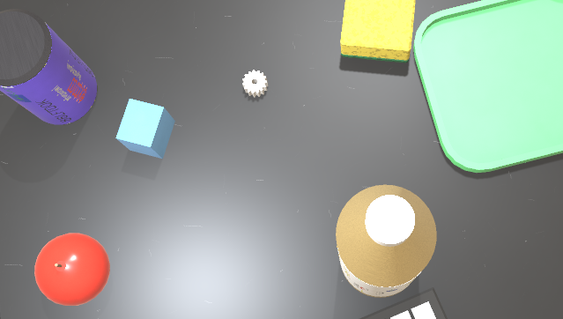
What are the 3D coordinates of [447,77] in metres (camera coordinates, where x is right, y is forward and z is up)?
(0.153, 0.712, 0.076)

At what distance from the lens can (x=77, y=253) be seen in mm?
654

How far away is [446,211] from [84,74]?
346mm

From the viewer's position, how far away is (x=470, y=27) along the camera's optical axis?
72.1 centimetres

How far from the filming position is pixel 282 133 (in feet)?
2.35

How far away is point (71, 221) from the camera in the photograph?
717mm

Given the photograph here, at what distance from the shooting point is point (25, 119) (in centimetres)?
74.4

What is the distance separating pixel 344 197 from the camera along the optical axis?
698 mm

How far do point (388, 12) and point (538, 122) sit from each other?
0.17m

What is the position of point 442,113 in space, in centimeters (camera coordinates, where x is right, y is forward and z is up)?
(14.7, 70.4, 4.2)

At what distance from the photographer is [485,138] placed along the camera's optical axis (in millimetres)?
695

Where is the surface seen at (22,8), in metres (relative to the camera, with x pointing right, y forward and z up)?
(-0.253, 0.771, 0.148)

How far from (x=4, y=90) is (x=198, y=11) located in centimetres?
20.4

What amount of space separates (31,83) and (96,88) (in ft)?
0.36

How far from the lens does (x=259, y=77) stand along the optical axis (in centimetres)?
71.9

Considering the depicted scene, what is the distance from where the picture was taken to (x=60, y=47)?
649mm

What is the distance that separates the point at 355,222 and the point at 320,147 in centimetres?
20.7
